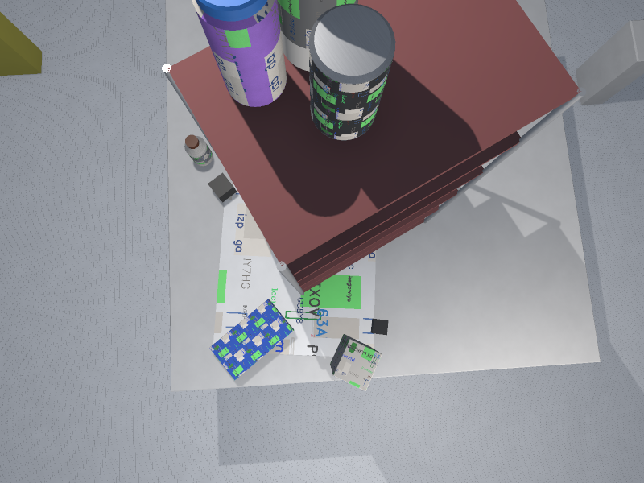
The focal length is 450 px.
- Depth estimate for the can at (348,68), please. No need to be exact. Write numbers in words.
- Three hundred thirty-six millimetres.
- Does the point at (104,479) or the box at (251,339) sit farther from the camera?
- The point at (104,479).
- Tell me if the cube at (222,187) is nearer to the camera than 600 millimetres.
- No.
